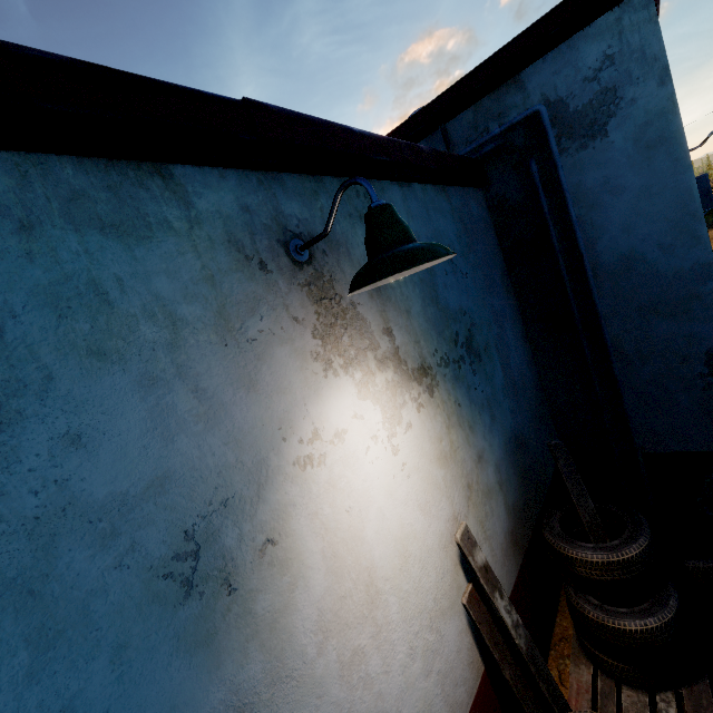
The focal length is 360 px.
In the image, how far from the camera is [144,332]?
3.88ft

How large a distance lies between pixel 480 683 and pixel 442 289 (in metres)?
2.62

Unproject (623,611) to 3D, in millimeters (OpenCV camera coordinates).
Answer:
(1767, 1686, 2361)

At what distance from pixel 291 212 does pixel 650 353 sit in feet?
12.1

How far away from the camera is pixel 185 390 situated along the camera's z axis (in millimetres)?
1245

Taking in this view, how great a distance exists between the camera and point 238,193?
1.56 meters

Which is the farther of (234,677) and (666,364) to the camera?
(666,364)

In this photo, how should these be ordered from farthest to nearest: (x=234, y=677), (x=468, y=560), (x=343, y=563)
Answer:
(x=468, y=560) > (x=343, y=563) > (x=234, y=677)

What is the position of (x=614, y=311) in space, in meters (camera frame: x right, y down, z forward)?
(2.57, -0.45, 3.55)

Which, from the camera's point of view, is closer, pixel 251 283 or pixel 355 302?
pixel 251 283

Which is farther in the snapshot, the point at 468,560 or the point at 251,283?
the point at 468,560

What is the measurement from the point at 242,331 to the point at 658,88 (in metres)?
3.86

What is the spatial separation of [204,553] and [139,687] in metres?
0.35

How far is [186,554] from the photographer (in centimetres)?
116

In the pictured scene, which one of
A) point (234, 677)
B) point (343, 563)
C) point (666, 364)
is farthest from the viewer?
point (666, 364)

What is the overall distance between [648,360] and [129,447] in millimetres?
4316

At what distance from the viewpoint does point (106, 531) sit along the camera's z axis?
3.34 ft

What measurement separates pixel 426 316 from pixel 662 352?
2.61 m

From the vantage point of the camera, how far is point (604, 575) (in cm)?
235

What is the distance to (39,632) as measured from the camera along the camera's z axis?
2.91ft

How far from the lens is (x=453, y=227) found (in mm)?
3164

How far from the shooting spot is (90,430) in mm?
1033

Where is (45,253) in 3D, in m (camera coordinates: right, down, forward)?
(-0.90, -0.30, 1.03)
